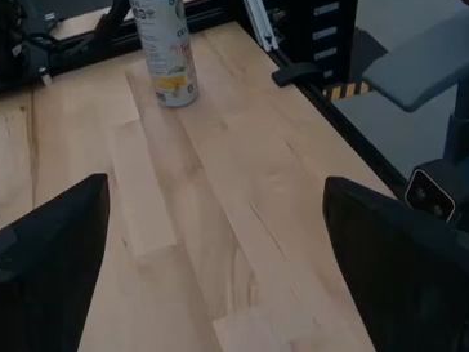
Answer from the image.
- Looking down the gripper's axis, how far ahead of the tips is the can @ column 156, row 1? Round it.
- 36 cm
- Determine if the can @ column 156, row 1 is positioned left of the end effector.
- yep
